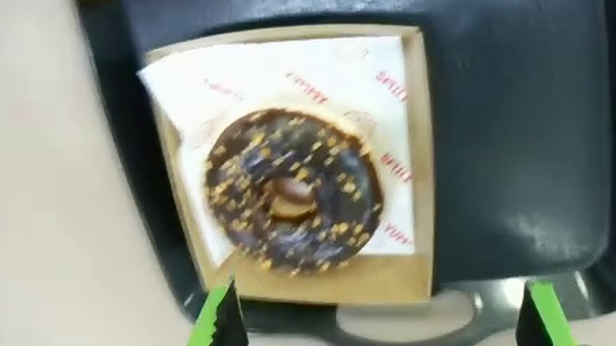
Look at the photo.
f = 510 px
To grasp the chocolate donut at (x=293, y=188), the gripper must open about 8.8 cm.
